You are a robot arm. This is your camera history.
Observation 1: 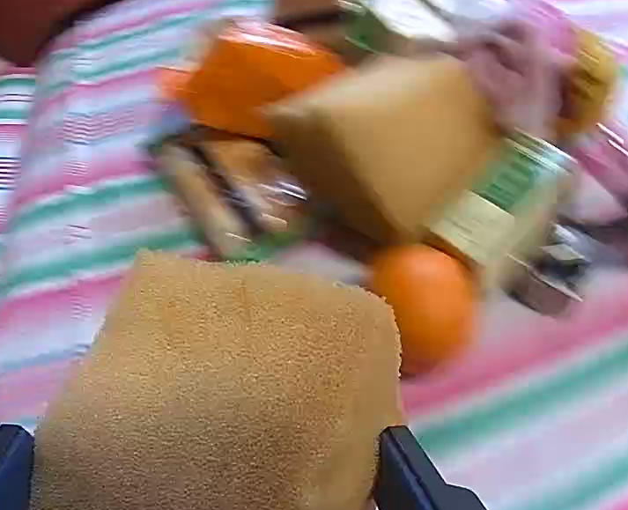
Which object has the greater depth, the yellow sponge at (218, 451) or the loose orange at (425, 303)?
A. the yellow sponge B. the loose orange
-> B
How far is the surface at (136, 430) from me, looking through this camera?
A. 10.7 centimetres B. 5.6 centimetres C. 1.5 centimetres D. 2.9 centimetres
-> A
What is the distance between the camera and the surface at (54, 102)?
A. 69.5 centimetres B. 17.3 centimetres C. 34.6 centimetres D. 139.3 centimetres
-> C
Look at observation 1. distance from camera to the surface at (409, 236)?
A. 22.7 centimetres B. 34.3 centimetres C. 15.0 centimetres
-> A
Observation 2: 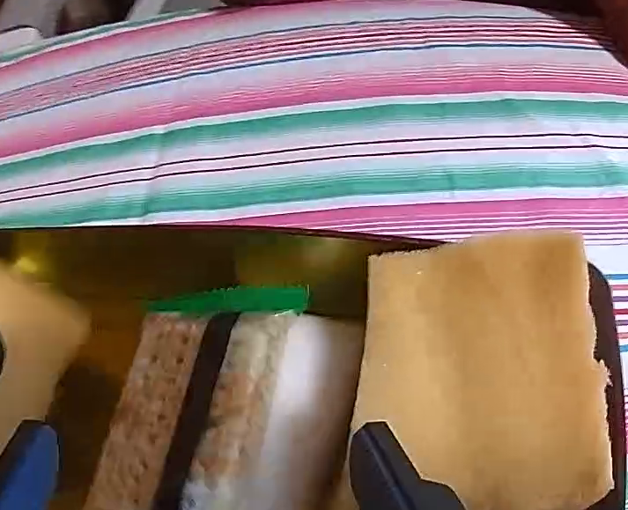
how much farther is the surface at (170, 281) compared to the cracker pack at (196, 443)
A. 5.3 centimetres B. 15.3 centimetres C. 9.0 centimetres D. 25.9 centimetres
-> A
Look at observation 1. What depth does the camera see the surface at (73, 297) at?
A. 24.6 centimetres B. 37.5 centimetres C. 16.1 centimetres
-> A
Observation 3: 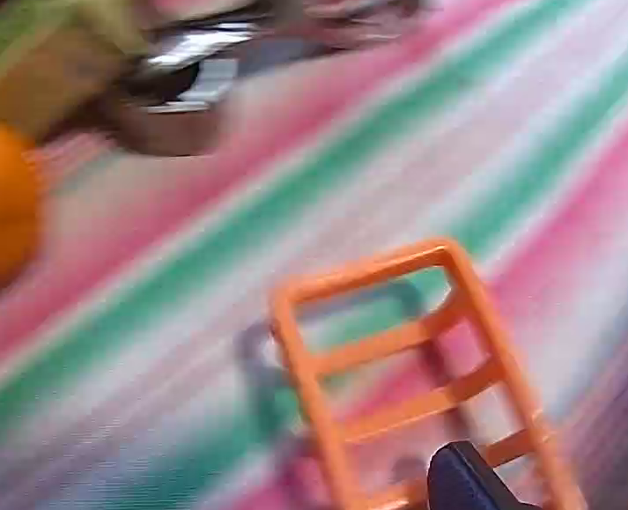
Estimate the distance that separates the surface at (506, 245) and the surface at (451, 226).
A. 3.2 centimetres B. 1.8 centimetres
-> B
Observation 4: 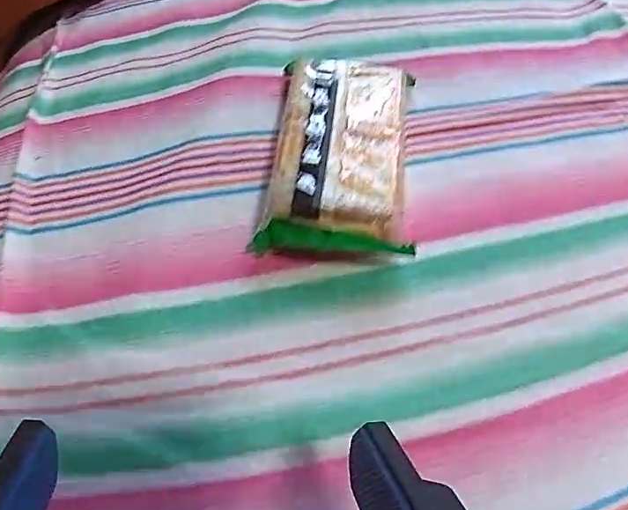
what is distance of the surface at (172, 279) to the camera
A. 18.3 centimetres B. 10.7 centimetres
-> A
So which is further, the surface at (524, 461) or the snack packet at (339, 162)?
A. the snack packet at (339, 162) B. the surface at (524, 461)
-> A
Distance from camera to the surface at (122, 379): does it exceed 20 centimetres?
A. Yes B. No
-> B
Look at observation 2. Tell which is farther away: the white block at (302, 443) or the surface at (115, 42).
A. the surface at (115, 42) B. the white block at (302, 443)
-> A
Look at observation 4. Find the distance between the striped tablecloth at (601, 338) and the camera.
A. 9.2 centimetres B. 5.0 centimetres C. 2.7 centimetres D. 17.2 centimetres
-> D
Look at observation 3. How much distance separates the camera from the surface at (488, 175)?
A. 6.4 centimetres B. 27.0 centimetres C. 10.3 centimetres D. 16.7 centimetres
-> D
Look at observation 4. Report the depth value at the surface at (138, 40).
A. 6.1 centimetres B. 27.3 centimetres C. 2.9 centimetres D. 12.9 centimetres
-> B
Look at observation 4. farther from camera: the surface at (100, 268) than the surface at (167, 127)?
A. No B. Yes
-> A
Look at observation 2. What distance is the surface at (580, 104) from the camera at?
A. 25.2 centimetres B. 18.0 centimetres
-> A
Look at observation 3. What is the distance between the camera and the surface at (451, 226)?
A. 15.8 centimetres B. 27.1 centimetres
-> A
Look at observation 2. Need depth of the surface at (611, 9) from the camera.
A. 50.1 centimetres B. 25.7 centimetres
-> B
